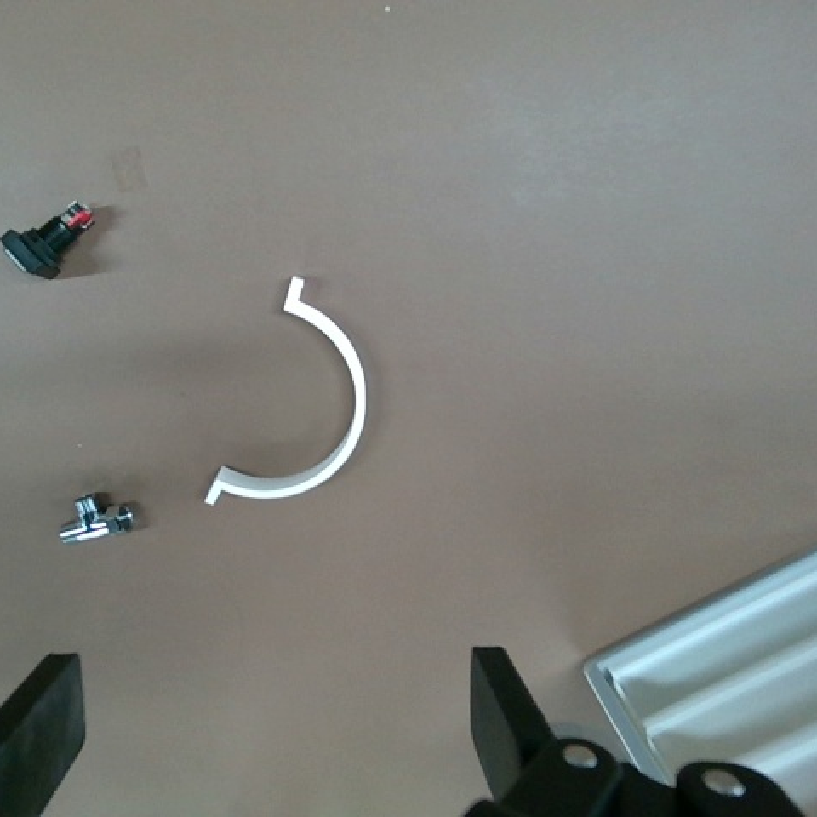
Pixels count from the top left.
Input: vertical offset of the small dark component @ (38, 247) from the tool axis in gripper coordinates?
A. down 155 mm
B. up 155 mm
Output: B
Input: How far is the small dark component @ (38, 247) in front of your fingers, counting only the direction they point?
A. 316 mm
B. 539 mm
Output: A
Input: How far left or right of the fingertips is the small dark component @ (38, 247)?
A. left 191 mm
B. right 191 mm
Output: A
